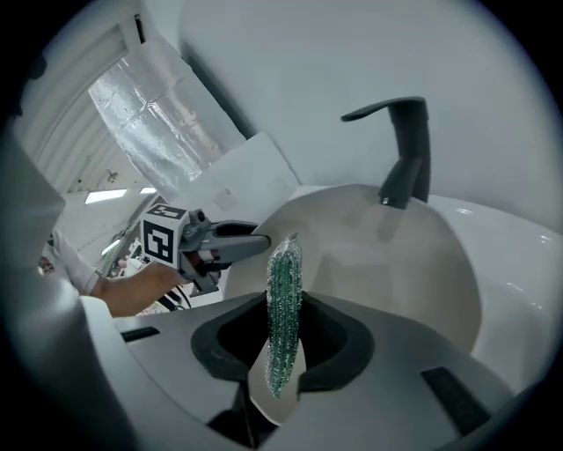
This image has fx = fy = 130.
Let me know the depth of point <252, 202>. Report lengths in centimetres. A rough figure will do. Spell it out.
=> forty-three centimetres
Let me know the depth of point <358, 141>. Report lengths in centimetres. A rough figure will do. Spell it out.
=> twenty-four centimetres
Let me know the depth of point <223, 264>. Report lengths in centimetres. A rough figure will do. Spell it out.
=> twenty centimetres
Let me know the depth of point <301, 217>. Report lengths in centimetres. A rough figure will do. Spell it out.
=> twenty-three centimetres
